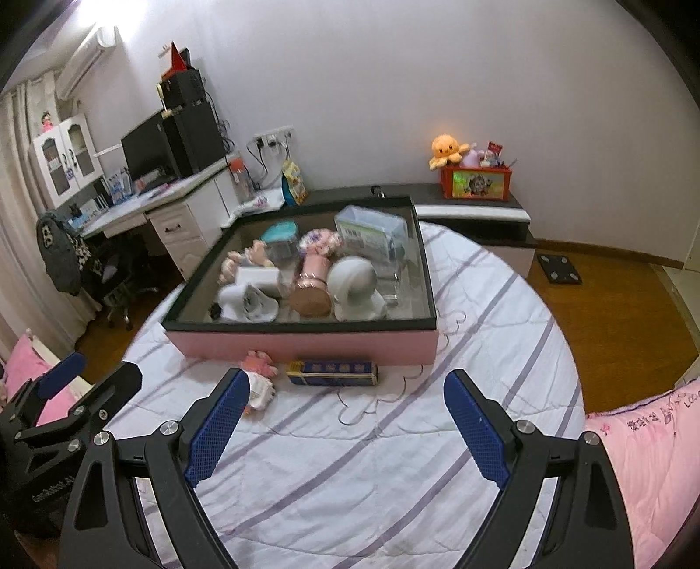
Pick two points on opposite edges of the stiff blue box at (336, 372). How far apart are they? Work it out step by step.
Physical size ~ 8.0 cm
Edge pixels: (286, 372), (378, 372)
Apparent size = 378 - 286 = 92 px
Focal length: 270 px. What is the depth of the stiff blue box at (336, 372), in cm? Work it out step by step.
Distance = focal length * physical size / apparent size = 270 * 8.0 / 92 = 23.5 cm
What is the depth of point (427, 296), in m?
0.227
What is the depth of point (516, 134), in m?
0.982
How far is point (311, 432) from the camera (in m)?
0.202
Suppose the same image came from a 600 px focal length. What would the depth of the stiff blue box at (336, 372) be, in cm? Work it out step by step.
Distance = focal length * physical size / apparent size = 600 * 8.0 / 92 = 52.2 cm
